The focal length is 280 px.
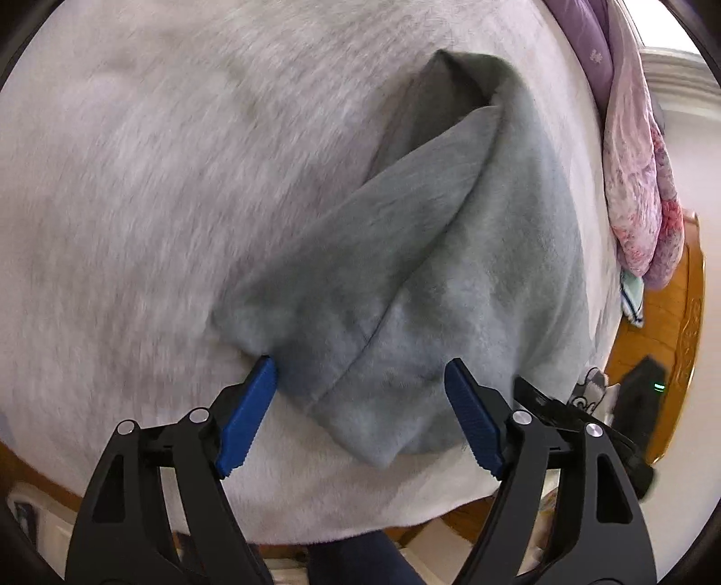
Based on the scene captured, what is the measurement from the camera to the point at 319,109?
0.102 meters

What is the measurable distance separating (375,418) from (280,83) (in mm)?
163

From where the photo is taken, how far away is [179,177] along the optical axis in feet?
0.268

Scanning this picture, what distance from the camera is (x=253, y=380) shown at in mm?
93

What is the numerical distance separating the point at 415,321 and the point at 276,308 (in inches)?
2.37

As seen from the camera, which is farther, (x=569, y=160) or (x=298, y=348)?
(x=569, y=160)

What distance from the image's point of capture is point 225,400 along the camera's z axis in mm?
79

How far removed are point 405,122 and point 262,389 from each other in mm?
143

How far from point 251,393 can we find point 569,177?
15.40 inches

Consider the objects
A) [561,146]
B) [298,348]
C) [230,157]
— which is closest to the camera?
[230,157]

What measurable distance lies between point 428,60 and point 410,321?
153mm

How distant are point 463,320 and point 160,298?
0.432 feet

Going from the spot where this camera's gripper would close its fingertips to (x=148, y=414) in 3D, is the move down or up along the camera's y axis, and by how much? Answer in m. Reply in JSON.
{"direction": "down", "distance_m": 0.021}

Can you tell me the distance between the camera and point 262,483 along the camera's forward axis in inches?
4.70

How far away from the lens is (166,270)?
0.087 metres

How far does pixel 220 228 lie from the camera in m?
0.095

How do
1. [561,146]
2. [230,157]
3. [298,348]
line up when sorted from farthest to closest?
[561,146] > [298,348] > [230,157]

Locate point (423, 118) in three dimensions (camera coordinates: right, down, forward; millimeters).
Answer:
(35, -95, 129)

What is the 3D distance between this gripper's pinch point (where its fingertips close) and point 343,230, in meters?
0.063

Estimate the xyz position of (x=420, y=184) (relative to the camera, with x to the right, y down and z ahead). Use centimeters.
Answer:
(2.6, -4.5, 11.1)

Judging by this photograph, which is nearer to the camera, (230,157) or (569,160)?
(230,157)

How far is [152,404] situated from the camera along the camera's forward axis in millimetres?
89

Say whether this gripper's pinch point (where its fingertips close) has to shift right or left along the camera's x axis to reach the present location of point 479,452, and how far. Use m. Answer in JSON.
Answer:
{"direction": "right", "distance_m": 0.039}

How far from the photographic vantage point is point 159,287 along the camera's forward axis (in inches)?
3.40

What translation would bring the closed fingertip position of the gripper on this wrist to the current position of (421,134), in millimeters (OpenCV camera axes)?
(33, -119, 0)

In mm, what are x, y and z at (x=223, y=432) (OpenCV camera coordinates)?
(-39, 40, 64)

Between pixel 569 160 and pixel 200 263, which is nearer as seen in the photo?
pixel 200 263
